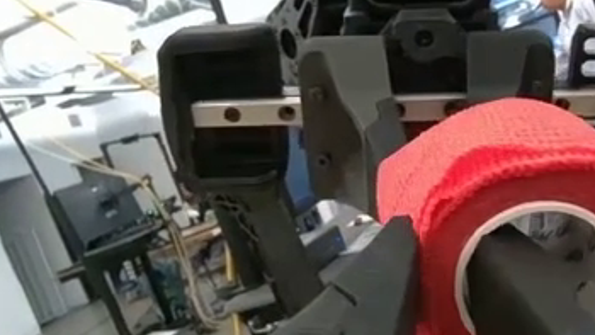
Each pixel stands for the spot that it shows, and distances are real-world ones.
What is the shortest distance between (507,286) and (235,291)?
1081 mm

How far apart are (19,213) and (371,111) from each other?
6042mm

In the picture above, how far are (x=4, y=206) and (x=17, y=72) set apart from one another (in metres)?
1.359

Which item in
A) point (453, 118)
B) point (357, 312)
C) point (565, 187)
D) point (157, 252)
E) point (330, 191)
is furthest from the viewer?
point (157, 252)

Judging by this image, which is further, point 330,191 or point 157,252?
point 157,252

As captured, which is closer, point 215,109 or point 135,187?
point 215,109

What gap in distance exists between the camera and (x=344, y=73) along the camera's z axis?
17.6cm

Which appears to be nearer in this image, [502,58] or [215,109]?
[502,58]

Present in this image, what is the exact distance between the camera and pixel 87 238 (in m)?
4.211

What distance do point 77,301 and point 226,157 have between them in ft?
19.231

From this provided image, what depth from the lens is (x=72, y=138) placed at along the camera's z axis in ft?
17.314

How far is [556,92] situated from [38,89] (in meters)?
5.470

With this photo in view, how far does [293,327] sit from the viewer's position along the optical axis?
0.208 feet

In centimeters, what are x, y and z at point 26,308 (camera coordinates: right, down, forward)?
(-238.6, 125.8, 549.2)

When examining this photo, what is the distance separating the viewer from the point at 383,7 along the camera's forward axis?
20.9cm

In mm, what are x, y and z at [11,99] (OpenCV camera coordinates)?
(-2360, -581, 5074)

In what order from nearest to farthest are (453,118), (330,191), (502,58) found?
(453,118), (502,58), (330,191)

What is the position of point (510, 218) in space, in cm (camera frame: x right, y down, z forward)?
(3.5, 0.9, 8.8)

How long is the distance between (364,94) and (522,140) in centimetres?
8.4

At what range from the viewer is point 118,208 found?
14.605ft

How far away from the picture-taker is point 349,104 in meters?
0.172

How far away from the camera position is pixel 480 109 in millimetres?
113

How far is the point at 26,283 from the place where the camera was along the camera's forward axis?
5.535 metres
